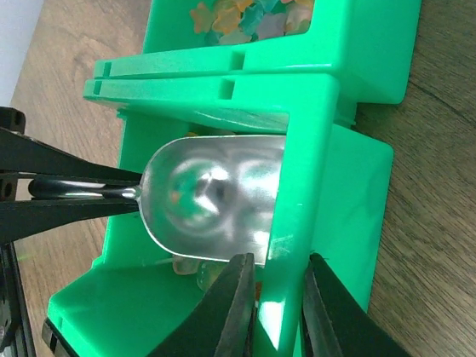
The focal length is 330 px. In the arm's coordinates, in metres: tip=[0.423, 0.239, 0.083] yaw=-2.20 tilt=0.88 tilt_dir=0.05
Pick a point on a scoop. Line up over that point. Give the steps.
Scoop: pixel (205, 194)
Where the gripper would land: (276, 272)
Error right in the picture ≈ -0.063 m
Error up in the picture ≈ 0.027 m
Picture right, in the arm's axes = (cos(yaw), sin(yaw)) = (cos(-2.20), sin(-2.20)) = (-0.589, -0.808)
Picture up, in the arm's axes = (-sin(yaw), cos(yaw)) = (0.808, -0.589)
Move = error right · picture right + error up · picture up = -0.063 · (-0.589, -0.808) + 0.027 · (0.808, -0.589) = (0.059, 0.035) m
New position = tip + move = (0.423, 0.239) + (0.059, 0.035) = (0.482, 0.274) m
Length of the move = √(0.059² + 0.035²) = 0.069 m
Already lined up (within 0.02 m)? 0.069 ≥ 0.02, so no
